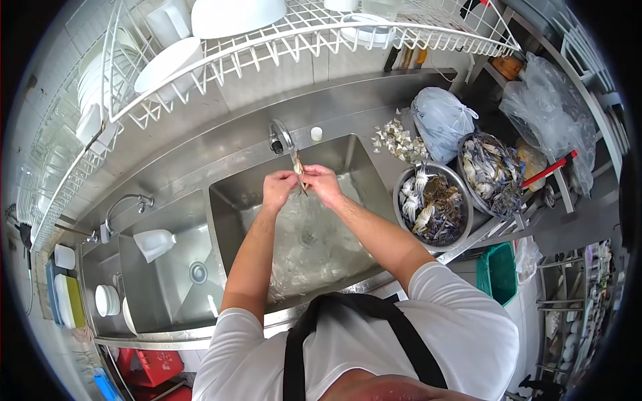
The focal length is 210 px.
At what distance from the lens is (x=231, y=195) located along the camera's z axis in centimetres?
84.5

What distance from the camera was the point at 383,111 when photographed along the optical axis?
80.0 centimetres

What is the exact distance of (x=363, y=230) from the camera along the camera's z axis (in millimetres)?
444

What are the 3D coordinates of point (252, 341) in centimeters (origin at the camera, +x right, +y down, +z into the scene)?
(-10.1, 20.7, 24.1)

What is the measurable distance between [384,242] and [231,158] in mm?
636

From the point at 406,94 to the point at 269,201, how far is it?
2.589 feet

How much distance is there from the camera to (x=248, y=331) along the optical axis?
0.851 feet

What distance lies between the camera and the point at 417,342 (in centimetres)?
17.1

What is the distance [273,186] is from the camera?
49.6 cm

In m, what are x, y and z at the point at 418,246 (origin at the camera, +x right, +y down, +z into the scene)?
(0.195, 0.092, 0.376)

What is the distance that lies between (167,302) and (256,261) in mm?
879

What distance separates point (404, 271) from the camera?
13.70 inches

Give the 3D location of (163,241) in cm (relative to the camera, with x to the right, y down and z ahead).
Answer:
(-74.6, 19.2, 74.9)

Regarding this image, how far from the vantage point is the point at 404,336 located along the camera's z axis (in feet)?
0.627

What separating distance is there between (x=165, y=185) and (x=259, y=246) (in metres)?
0.622

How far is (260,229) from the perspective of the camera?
44.6 cm
